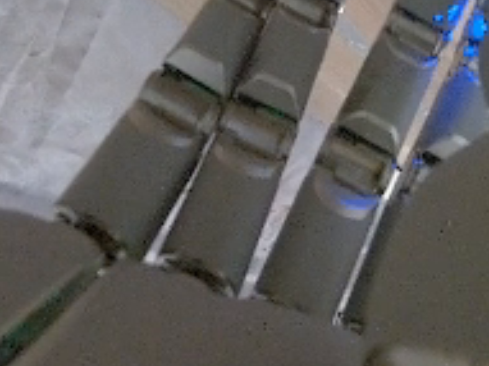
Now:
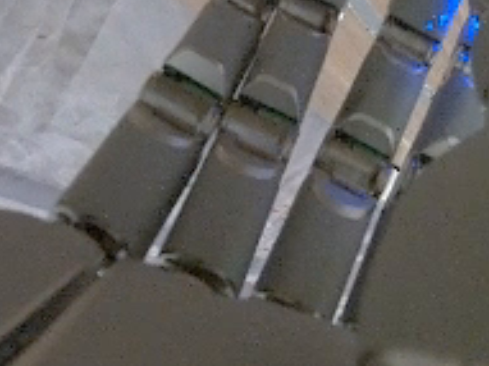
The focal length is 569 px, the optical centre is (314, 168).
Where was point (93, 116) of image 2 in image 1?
[88, 129]
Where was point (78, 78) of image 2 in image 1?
[71, 92]
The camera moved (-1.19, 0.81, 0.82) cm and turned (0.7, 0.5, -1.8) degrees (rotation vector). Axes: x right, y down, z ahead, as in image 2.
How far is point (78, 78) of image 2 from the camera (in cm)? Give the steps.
In image 1: (71, 92)
Lens distortion: small, but non-square pixels can throw off triangulation
Estimated depth ≈ 46.1 cm
